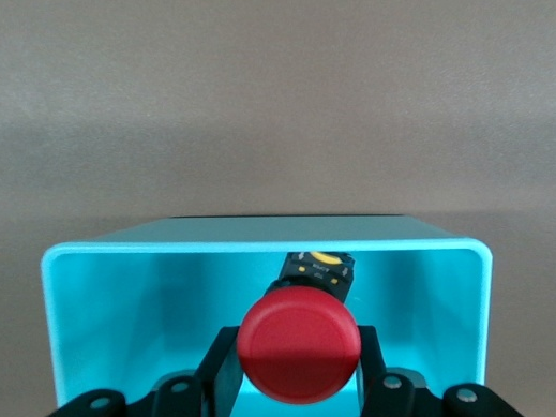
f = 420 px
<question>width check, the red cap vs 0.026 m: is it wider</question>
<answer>yes</answer>
